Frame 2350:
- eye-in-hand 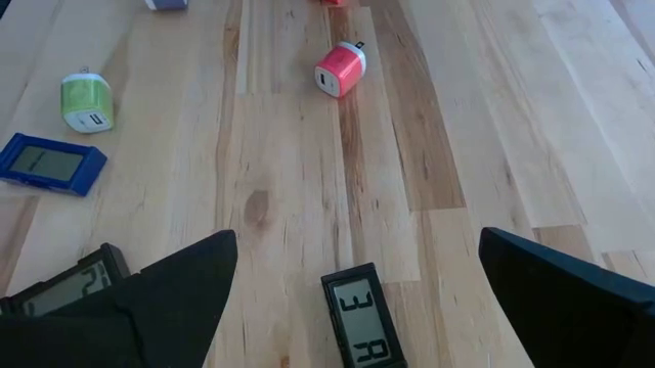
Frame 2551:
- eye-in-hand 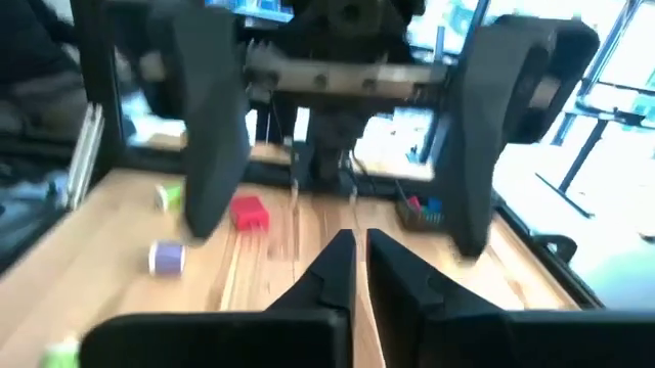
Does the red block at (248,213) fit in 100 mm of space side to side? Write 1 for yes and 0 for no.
1
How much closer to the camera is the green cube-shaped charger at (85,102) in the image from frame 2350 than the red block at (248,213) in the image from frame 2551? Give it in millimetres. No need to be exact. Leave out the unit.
238
